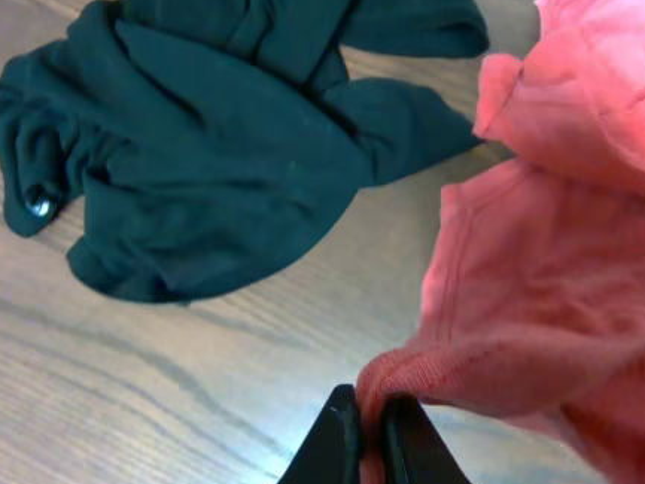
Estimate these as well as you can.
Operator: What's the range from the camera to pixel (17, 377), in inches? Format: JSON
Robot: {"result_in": 15.3}
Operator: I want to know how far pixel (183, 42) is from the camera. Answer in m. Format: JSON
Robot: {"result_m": 0.342}
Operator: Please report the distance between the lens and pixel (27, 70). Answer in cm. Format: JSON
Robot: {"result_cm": 39.8}
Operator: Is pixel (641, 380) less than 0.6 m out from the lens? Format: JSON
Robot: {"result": true}
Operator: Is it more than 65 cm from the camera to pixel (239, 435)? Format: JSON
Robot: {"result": false}
